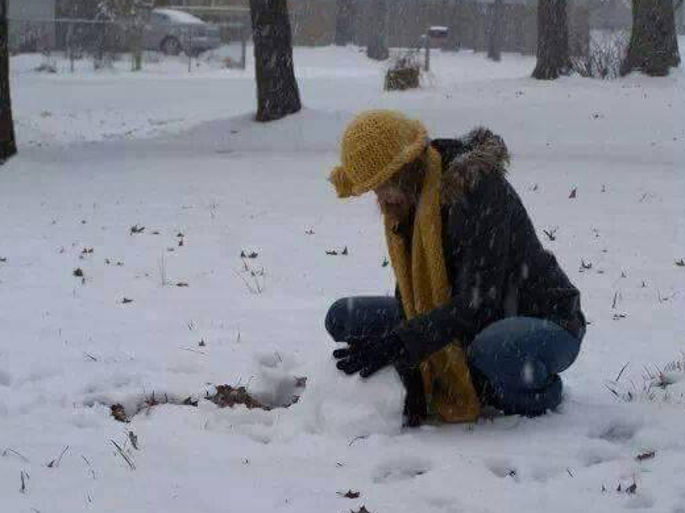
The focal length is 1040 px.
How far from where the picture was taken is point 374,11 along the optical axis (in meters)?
44.2

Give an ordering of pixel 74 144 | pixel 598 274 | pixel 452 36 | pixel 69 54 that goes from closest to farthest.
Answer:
pixel 598 274
pixel 74 144
pixel 69 54
pixel 452 36

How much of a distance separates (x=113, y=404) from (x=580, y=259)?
4.63 metres

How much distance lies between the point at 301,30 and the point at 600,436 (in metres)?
47.5

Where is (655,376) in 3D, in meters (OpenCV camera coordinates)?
(1.53, 0.59, 5.06)

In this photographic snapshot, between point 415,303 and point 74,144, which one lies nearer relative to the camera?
point 415,303

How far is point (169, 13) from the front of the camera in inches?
1571

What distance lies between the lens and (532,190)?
11783 mm

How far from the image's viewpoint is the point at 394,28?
52.6 m

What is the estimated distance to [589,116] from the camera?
16.6 m

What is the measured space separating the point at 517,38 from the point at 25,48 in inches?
974

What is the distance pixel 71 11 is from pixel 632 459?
39129 mm

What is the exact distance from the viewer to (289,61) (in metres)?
17.0

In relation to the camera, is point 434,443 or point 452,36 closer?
point 434,443

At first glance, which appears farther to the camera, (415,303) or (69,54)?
(69,54)

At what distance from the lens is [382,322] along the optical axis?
4.84m

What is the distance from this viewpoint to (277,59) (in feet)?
55.3

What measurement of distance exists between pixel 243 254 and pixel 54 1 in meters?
34.5

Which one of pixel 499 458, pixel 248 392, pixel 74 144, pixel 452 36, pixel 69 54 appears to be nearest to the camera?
pixel 499 458

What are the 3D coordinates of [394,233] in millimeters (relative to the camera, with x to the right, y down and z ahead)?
(214, -95, 4268)

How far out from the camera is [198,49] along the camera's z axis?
3896 centimetres

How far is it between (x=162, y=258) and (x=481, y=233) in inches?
197

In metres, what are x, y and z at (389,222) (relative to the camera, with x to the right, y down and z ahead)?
(0.19, -0.14, 4.26)
